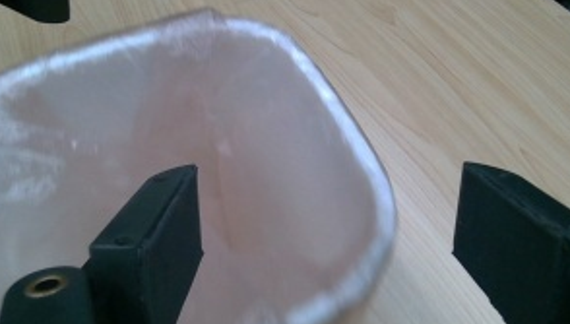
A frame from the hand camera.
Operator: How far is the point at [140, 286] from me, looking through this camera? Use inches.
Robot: approx. 2.6 inches
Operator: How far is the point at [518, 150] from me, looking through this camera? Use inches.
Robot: approx. 13.1 inches
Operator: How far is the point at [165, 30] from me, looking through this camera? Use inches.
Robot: approx. 6.4 inches
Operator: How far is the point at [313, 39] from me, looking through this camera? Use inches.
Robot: approx. 15.7 inches
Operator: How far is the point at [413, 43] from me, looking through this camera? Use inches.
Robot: approx. 15.8 inches
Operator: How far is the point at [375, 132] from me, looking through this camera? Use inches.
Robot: approx. 13.4 inches
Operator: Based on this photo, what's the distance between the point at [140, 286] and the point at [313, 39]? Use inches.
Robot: approx. 14.3 inches
